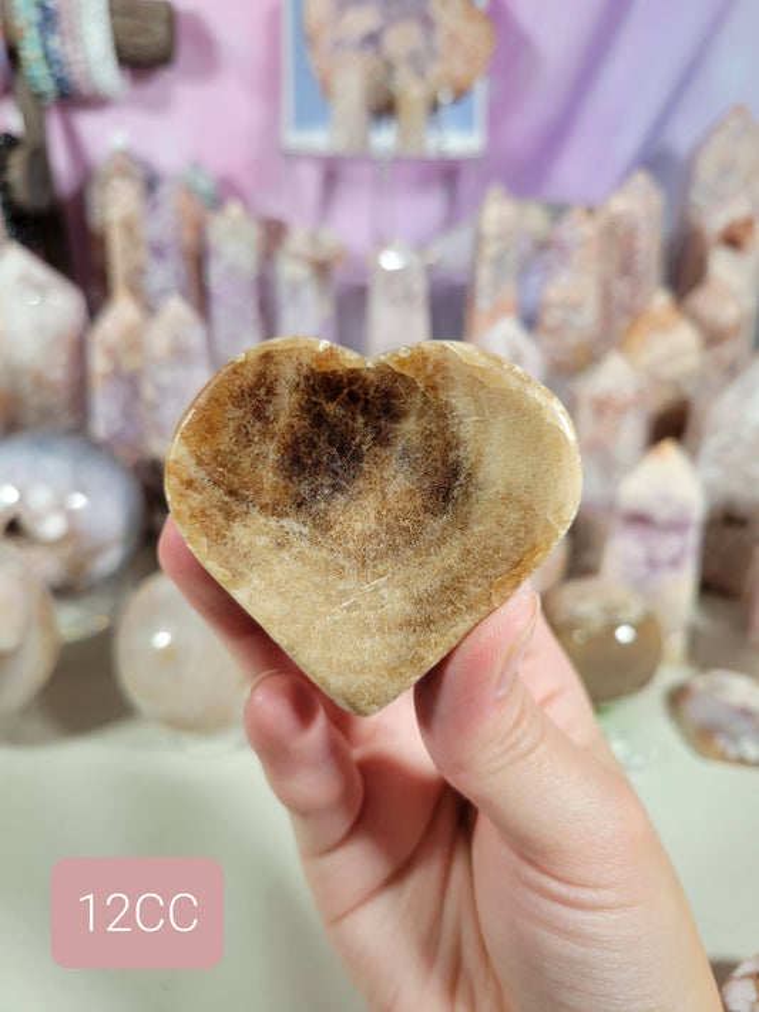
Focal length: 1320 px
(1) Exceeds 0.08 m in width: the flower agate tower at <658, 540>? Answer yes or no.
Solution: no
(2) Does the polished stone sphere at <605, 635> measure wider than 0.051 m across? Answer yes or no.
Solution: no
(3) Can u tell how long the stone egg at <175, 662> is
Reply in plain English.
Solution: around 0.048 m
